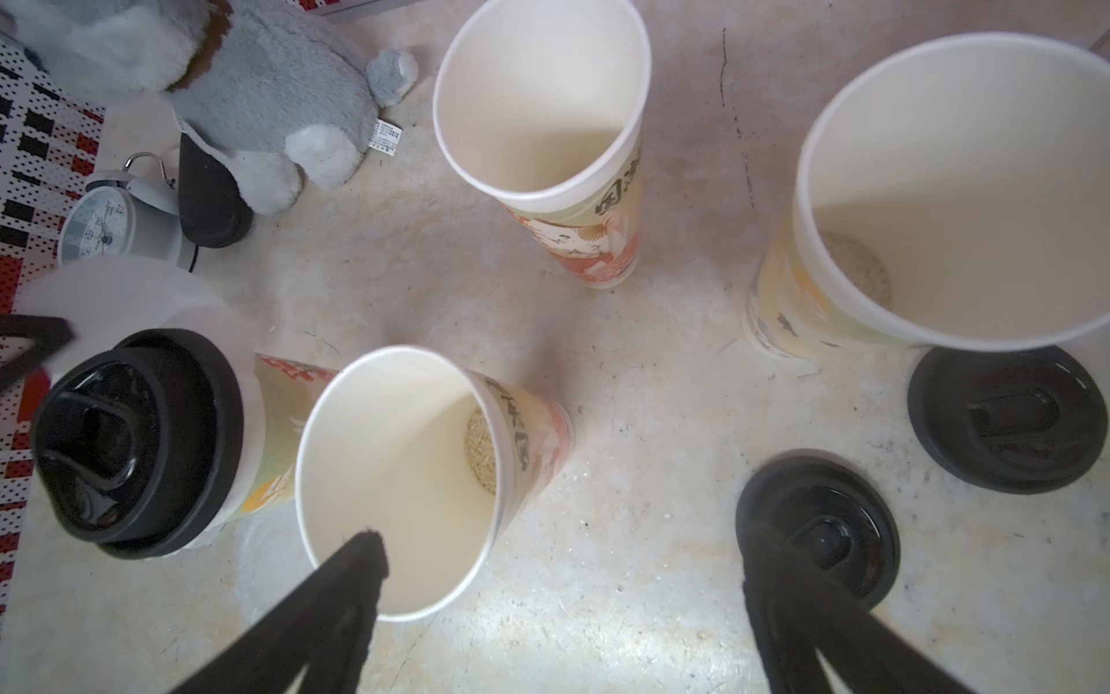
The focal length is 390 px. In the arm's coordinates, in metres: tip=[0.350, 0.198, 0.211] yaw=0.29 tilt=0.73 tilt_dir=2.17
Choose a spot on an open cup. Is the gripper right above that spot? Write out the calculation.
Open cup: at (397, 474)
Spot straight below the gripper: (632, 480)
Error right in the image ≈ -0.104 m
Error up in the image ≈ 0.010 m
Image right, in the arm's axes = (cos(yaw), sin(yaw)) = (cos(0.29), sin(0.29)) = (0.958, 0.286)
Image up, in the arm's axes = (-sin(yaw), cos(yaw)) = (-0.286, 0.958)
Move = error right · image right + error up · image up = -0.104 · (0.958, 0.286) + 0.010 · (-0.286, 0.958) = (-0.102, -0.020) m
Target = tip + move = (0.350, 0.198) + (-0.102, -0.020) = (0.248, 0.178) m
Length of the move = √((-0.102)² + (-0.020)²) = 0.104 m
Lined up (within 0.02 m)? 0.104 ≥ 0.02, so no
